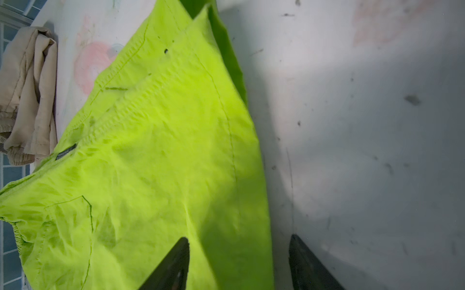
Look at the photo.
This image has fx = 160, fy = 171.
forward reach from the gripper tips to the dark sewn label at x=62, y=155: 11 cm
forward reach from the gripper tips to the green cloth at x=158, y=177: 5 cm
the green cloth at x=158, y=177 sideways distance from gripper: 6 cm to the left
